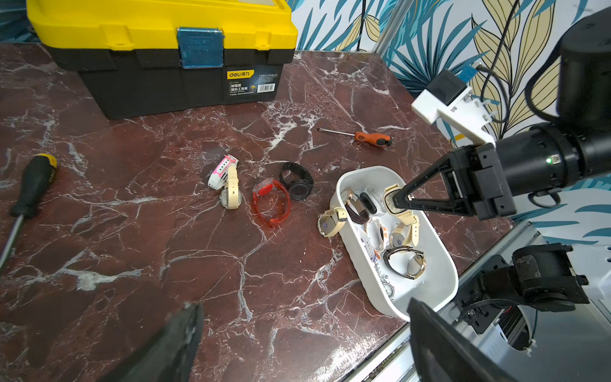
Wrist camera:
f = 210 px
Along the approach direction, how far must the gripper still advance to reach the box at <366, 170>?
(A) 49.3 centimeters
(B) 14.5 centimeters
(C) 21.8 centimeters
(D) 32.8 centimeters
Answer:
(D) 32.8 centimeters
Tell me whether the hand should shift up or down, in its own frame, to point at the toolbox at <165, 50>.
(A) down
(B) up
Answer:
(B) up
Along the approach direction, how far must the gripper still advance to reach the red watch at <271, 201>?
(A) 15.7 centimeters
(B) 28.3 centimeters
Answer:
(B) 28.3 centimeters
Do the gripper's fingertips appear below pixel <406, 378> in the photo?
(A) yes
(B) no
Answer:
(B) no
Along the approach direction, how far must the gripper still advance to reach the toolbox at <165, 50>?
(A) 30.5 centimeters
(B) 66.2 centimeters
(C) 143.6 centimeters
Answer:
(A) 30.5 centimeters
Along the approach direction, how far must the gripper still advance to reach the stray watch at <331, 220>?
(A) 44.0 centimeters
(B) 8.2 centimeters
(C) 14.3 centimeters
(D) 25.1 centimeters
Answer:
(D) 25.1 centimeters
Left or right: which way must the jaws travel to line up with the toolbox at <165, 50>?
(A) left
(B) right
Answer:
(A) left
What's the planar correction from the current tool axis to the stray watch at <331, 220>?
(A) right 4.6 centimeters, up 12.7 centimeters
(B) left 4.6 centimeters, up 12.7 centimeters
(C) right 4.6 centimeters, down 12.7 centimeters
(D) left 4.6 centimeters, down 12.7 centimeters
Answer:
(C) right 4.6 centimeters, down 12.7 centimeters
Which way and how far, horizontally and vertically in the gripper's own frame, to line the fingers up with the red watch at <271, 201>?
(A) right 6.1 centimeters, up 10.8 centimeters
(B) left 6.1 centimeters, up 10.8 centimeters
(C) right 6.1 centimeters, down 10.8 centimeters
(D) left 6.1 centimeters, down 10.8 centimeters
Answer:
(D) left 6.1 centimeters, down 10.8 centimeters
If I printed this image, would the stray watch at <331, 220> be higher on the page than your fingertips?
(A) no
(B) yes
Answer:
(B) yes
